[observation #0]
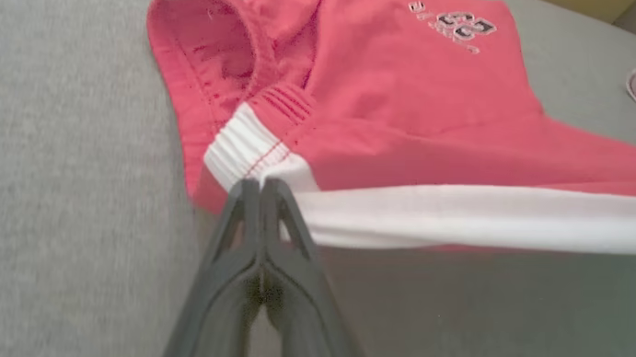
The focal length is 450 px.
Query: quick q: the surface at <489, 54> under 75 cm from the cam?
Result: Yep.
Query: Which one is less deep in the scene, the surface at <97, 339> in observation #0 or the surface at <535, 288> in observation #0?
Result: surface at <97, 339> in observation #0
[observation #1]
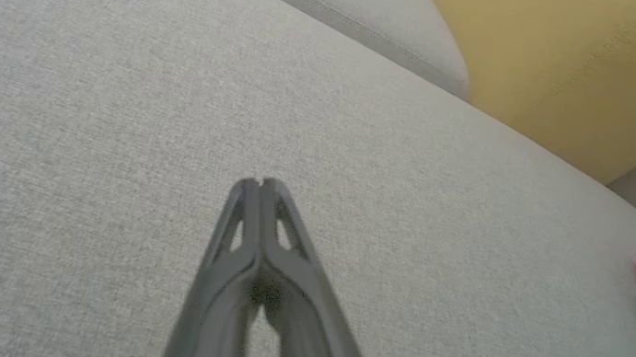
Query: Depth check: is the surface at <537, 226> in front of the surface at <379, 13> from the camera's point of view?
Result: Yep.
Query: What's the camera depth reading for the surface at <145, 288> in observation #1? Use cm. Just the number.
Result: 18.4
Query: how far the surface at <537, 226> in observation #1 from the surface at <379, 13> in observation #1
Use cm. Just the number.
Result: 41.6
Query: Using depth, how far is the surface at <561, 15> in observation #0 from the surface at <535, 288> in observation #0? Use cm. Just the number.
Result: 41.4
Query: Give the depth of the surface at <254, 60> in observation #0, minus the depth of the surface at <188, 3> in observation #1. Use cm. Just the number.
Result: -12.5
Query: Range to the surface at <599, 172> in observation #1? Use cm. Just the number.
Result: 87.4
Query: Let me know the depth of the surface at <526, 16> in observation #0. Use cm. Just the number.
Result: 47.2
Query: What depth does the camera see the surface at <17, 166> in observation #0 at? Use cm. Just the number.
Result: 16.5
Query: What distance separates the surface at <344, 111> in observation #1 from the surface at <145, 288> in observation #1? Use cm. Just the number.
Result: 21.6
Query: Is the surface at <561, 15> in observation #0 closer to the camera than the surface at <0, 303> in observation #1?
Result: Nope.
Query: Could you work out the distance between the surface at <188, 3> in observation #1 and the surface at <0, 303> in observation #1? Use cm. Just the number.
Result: 25.7
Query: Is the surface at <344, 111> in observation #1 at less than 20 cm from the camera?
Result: Nope.
